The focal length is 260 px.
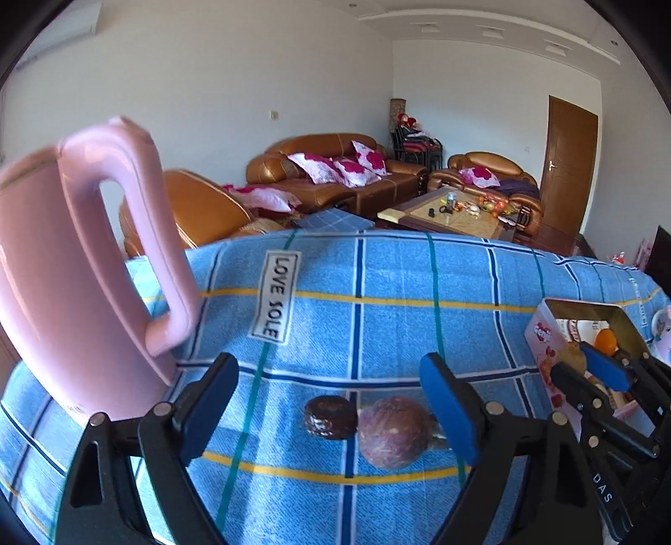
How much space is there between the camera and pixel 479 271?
24.9 cm

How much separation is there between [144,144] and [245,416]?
0.189 metres

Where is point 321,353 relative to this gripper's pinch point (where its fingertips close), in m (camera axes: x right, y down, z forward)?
(-0.005, 0.022, 0.082)

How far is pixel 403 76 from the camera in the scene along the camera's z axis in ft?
10.238

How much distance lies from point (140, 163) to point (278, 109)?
268.4 centimetres

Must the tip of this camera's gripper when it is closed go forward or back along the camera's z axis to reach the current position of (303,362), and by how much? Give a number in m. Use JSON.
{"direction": "forward", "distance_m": 0.079}

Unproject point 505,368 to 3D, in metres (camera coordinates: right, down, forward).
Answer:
(0.167, 0.077, 0.191)

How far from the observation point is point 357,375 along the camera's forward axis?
7.91 inches

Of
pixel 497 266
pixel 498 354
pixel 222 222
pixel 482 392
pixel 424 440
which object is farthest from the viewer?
pixel 222 222

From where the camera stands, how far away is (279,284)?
0.246 m

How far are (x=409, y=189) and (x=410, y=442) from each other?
9.799ft

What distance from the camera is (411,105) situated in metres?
3.336

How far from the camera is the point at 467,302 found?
0.783 feet

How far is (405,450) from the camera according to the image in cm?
11.4

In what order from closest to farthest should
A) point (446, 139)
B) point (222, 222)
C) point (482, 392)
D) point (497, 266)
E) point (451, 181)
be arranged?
1. point (482, 392)
2. point (497, 266)
3. point (222, 222)
4. point (451, 181)
5. point (446, 139)

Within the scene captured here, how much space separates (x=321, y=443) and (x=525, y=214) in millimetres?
3294

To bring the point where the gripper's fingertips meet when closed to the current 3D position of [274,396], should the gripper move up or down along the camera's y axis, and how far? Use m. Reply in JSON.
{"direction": "down", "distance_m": 0.050}

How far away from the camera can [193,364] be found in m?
0.204

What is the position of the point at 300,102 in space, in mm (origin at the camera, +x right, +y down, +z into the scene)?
(-298, -2010, 2272)

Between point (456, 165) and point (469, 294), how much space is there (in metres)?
3.743

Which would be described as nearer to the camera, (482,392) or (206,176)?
(482,392)

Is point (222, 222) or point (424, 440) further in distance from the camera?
point (222, 222)

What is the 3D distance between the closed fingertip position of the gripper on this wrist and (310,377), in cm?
8.1

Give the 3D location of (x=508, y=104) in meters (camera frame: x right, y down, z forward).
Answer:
(2.722, -2.749, 2.371)

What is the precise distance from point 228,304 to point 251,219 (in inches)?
28.39

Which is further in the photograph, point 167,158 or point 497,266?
point 167,158

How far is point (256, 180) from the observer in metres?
2.096
